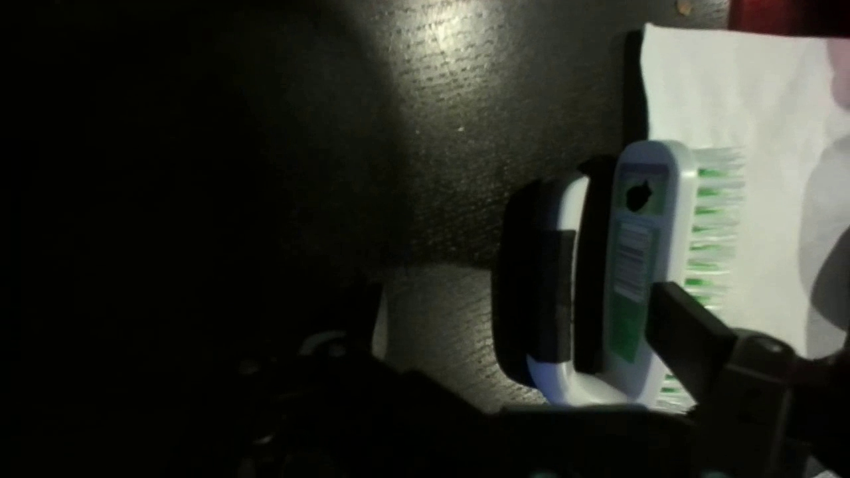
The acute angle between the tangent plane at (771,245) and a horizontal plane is 2 deg.
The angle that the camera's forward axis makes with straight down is 23 deg.
